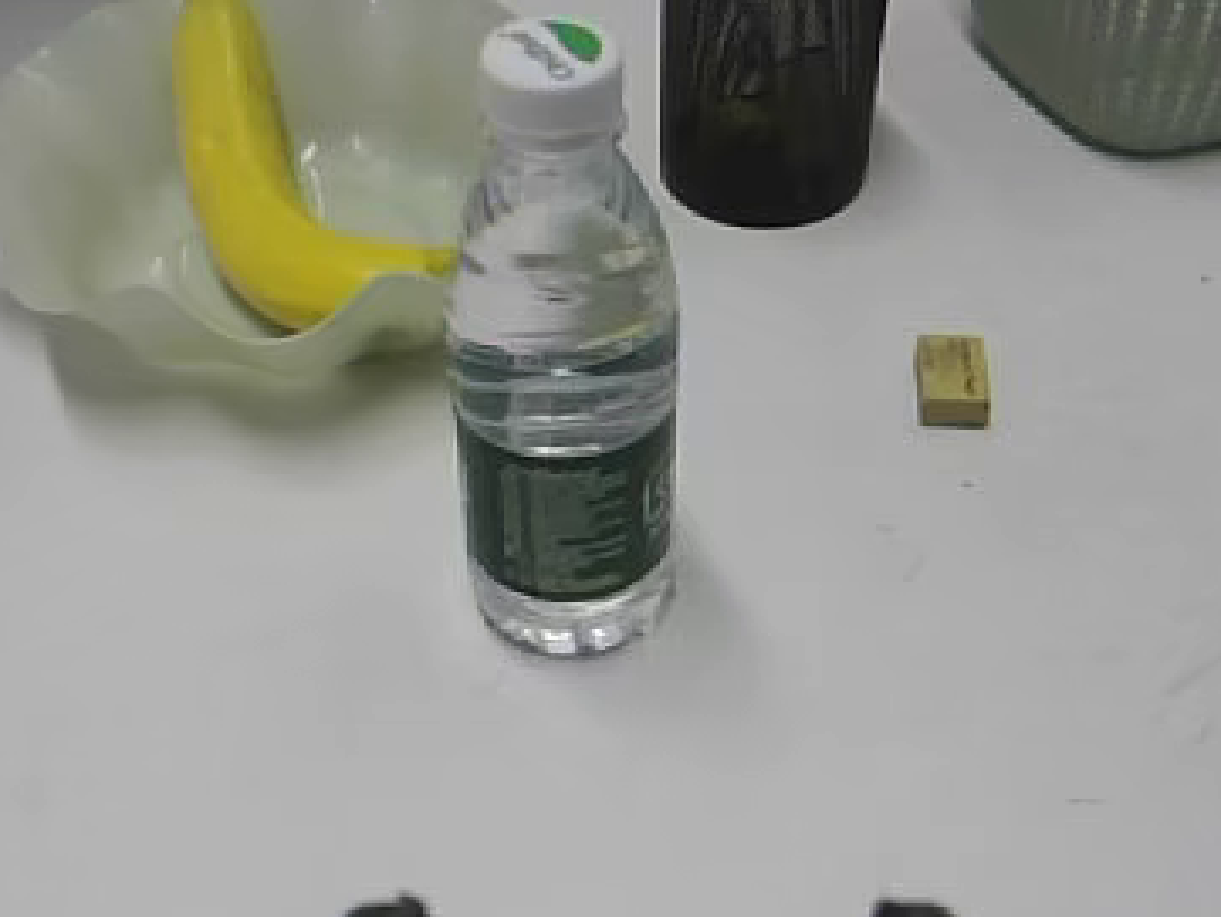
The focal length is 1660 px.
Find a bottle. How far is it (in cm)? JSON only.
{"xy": [566, 370], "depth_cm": 38.1}
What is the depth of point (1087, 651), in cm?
45.9
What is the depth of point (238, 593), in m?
0.476
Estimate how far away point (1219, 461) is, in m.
0.510
